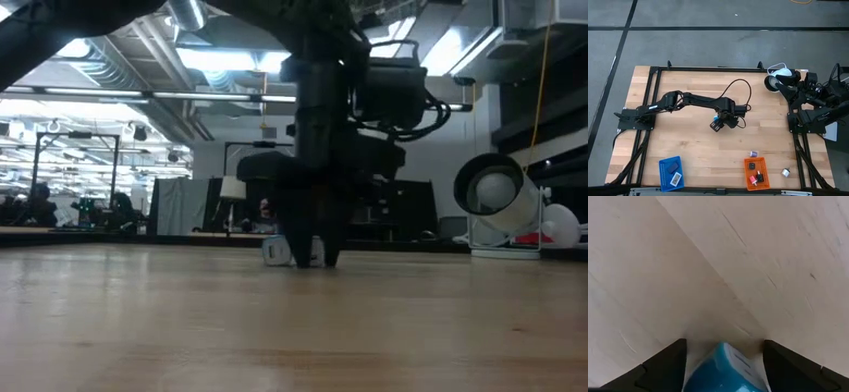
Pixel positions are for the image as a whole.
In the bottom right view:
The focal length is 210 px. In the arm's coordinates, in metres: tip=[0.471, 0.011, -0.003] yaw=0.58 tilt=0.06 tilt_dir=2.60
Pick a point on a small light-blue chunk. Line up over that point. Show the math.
Small light-blue chunk: at (723, 385)
Going straight down, the gripper lands at: (724, 347)
Gap right in the image ~ -0.001 m
Gap up in the image ~ -0.007 m
Image right, in the arm's axes = (cos(yaw), sin(yaw)) = (cos(0.58), sin(0.58)) = (0.836, 0.548)
Image up, in the arm's axes = (-sin(yaw), cos(yaw)) = (-0.548, 0.836)
Move = gap right * image right + gap up * image up = -0.001 * (0.836, 0.548) + (-0.007) * (-0.548, 0.836) = (0.003, -0.006) m
Target = tip + move = (0.471, 0.011) + (0.003, -0.006) = (0.474, 0.005) m
Distance to move = sqrt(0.003**2 + (-0.006)**2) = 0.007 m
Lined up already (within 0.02 m)? 0.007 < 0.02, so yes
